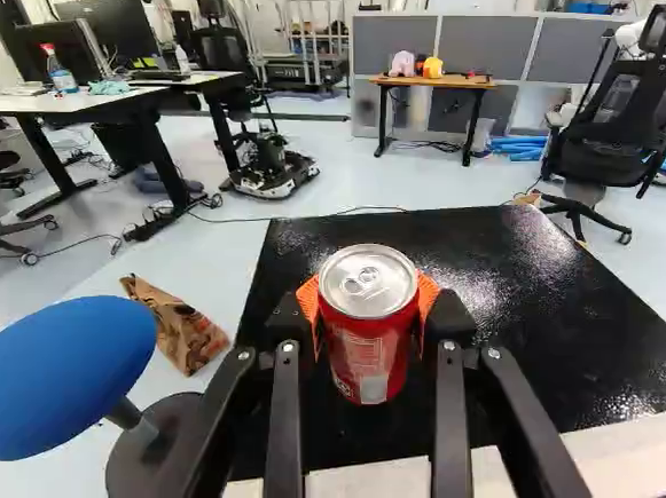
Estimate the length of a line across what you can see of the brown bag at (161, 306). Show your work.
Real span ≈ 42.7 cm
Opposite edges: (133, 275), (209, 360)
Apparent span = √((209 − 133)² + (360 − 275)²) = 114 px
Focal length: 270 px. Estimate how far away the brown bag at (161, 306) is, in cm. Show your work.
Distance = focal length × real span ÷ apparent span = 270 × 42.7 ÷ 114 = 101.1 cm
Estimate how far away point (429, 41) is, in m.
2.527
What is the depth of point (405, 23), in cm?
247.8
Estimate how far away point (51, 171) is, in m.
2.008
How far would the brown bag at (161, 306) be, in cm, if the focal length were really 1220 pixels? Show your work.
Distance = focal length × real span ÷ apparent span = 1220 × 42.7 ÷ 114 = 457.0 cm
